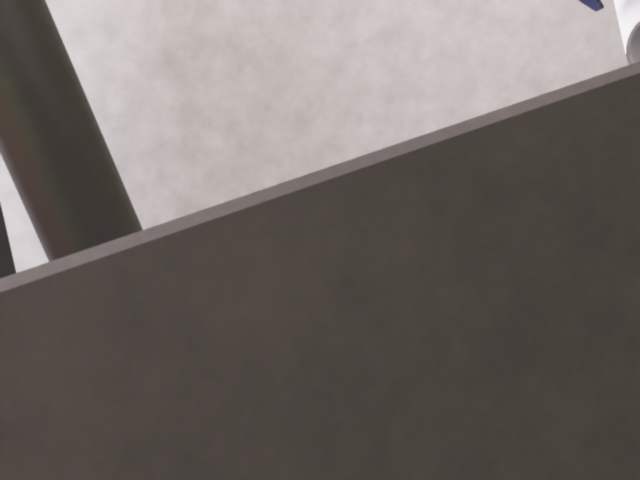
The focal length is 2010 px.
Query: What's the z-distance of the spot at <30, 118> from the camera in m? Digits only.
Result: 1.39
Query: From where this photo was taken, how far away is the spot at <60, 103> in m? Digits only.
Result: 1.39
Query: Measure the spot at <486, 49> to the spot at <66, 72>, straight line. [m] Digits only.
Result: 2.97
